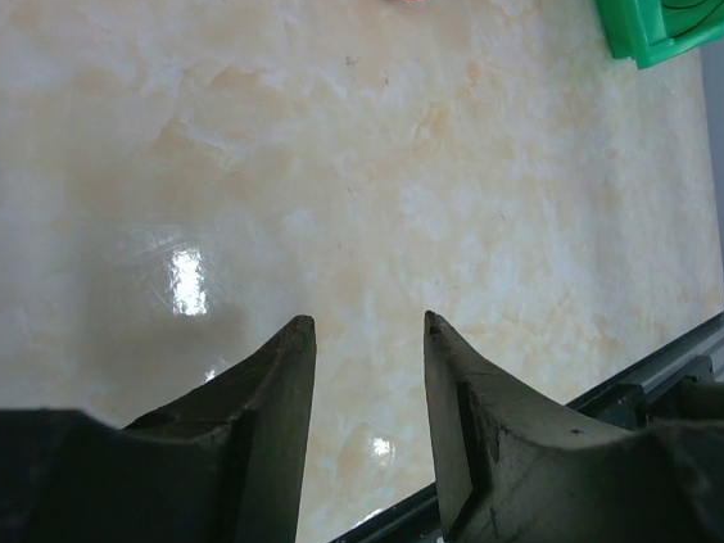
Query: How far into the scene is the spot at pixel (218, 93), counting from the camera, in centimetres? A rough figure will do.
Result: About 18 centimetres.
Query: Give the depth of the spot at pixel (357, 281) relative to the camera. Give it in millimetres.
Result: Around 215 millimetres.
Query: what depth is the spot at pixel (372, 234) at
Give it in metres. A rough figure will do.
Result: The camera is 0.22 metres from the spot at pixel (372, 234).
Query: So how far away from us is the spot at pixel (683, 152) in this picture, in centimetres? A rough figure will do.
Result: About 55 centimetres from the camera.
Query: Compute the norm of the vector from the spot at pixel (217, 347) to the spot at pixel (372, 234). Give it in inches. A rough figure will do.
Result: About 3 inches, straight-line.
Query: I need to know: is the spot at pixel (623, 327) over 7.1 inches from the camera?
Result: yes
